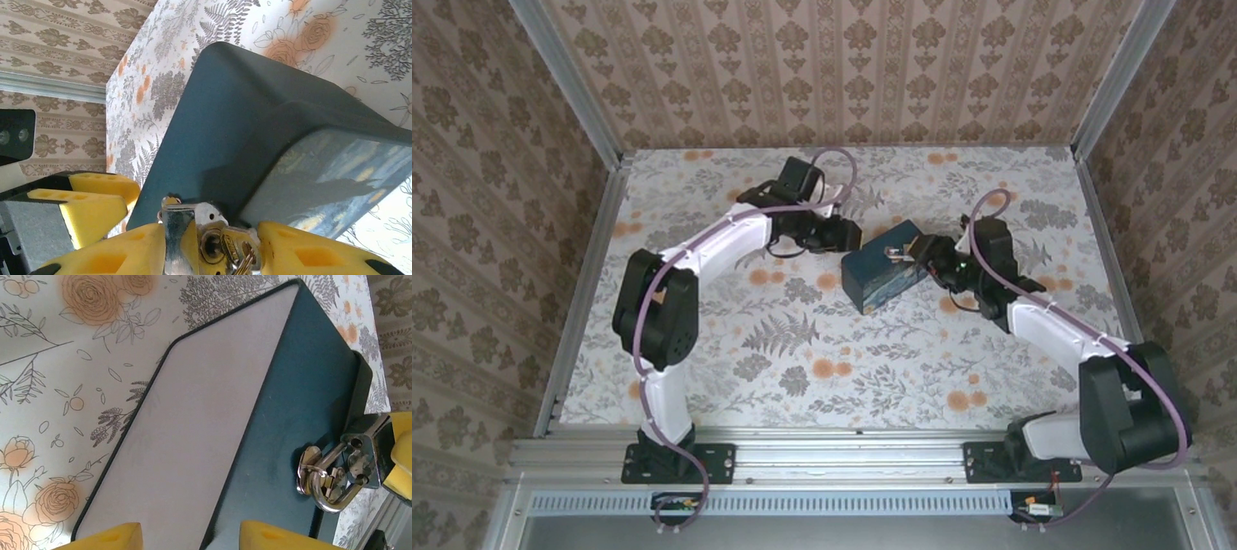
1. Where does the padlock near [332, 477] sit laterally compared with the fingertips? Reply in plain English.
Approximately 2.7in right.
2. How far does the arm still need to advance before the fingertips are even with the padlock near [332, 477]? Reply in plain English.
Something like 1.7in.
